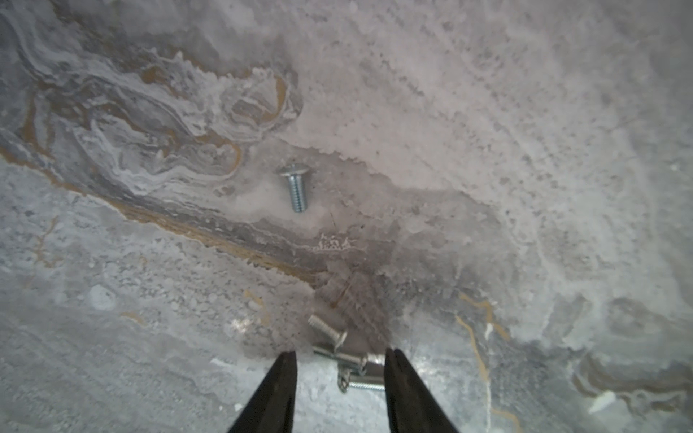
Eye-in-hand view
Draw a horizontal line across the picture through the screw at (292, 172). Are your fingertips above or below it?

below

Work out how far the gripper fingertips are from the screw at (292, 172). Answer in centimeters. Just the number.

6.9

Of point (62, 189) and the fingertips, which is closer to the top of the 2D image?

point (62, 189)

